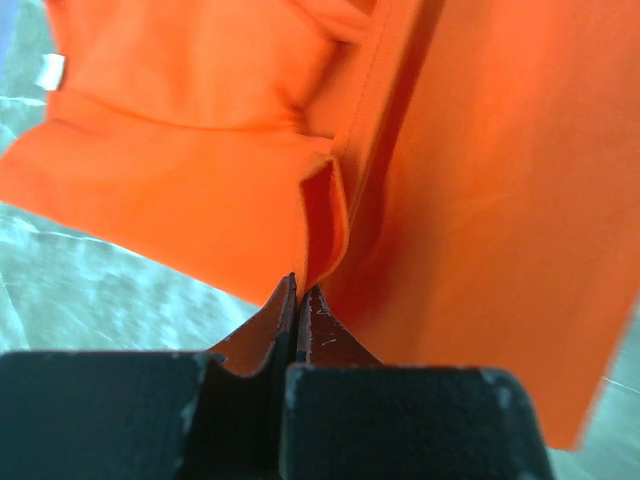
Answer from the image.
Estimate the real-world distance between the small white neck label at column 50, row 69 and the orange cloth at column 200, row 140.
About 16.3 centimeters, straight-line.
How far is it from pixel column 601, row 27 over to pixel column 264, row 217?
I get 16.6 centimeters.
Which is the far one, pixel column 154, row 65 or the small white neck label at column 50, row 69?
The small white neck label at column 50, row 69 lies farther out.
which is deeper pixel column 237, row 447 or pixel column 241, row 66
It would be pixel column 241, row 66.
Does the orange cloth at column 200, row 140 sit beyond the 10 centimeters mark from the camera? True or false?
True.
